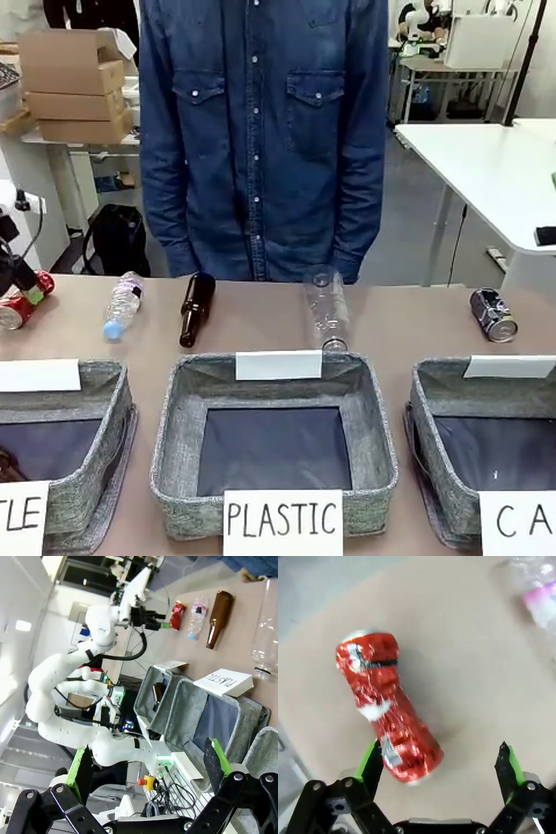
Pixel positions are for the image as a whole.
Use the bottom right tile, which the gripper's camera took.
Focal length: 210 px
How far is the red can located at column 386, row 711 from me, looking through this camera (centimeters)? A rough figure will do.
About 17 centimeters
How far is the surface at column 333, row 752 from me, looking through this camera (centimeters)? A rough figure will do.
About 23 centimeters
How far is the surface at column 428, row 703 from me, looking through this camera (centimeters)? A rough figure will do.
About 21 centimeters
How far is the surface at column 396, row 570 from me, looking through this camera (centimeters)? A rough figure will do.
About 19 centimeters
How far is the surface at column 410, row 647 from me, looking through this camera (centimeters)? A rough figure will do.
About 20 centimeters
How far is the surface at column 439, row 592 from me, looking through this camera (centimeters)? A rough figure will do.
About 19 centimeters
